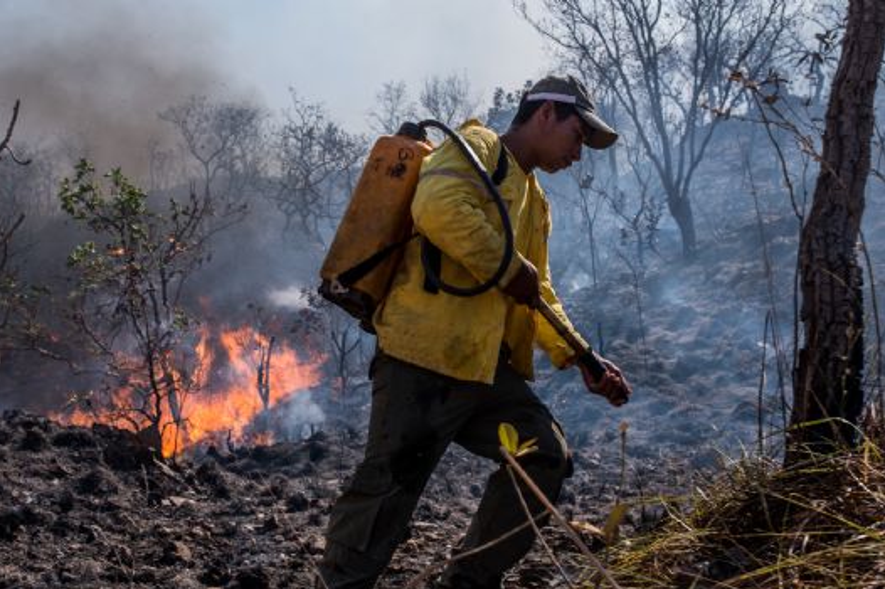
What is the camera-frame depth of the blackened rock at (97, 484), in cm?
543.0
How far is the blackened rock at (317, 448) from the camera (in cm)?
871.1
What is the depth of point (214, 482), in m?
6.055
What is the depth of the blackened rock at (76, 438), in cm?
653.5
